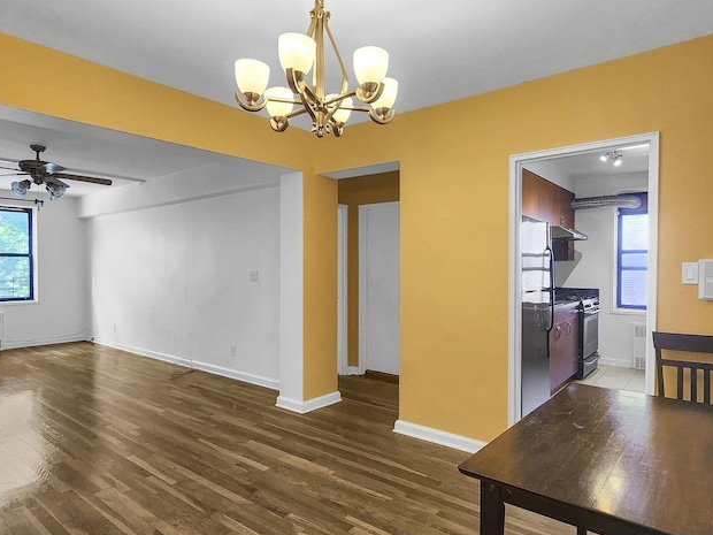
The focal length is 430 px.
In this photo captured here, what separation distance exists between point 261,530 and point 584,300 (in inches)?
177

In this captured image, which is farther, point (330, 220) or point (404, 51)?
point (330, 220)

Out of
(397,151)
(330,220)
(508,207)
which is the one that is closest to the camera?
(508,207)

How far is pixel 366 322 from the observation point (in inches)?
208

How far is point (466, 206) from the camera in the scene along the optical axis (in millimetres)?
3128

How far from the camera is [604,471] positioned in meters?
1.19

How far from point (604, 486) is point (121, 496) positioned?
101 inches

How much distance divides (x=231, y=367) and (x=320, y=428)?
2.02 m

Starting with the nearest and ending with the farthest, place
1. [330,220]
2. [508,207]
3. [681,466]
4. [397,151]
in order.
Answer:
[681,466]
[508,207]
[397,151]
[330,220]

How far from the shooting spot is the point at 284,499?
97.3 inches

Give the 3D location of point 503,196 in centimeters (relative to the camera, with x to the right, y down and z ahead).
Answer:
(101, -49, 295)

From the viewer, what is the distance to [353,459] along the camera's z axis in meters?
2.98

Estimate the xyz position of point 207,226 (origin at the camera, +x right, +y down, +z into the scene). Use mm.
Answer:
(-1907, -529, 5482)

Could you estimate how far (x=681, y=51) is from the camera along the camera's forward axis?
2343 mm

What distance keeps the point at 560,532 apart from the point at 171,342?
528cm

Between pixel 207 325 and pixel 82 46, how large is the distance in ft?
12.1

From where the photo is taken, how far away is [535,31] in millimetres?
2247

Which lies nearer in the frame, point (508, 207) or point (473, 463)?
point (473, 463)

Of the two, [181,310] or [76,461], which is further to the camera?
[181,310]

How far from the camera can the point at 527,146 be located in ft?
9.40

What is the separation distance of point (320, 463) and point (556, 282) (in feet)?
14.6

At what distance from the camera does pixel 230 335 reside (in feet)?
17.0

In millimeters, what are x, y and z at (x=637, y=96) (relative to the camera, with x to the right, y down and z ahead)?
(1629, -993, 2478)
